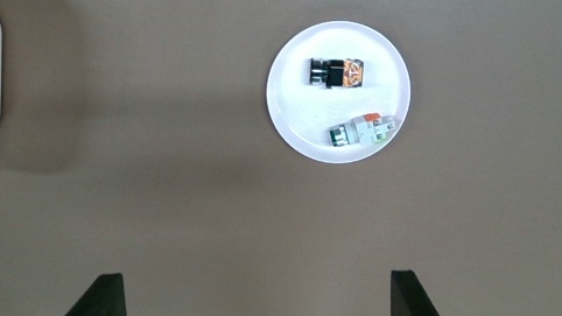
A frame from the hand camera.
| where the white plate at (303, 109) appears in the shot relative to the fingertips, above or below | above |
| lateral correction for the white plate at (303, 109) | right |
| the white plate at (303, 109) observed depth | 24 inches |
